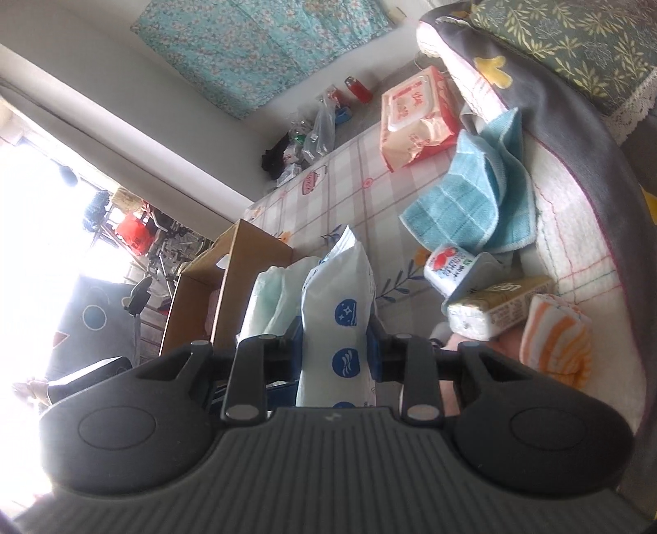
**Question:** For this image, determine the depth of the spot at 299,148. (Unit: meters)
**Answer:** Roughly 2.011 meters

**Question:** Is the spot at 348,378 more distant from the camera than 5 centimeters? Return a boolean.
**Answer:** True

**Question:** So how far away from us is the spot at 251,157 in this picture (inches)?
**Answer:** Roughly 84.5 inches

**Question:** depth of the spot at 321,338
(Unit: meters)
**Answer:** Roughly 0.120 meters

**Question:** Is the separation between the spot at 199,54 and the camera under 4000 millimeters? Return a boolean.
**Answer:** True

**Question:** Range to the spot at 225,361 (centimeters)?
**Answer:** Roughly 8.5 centimeters

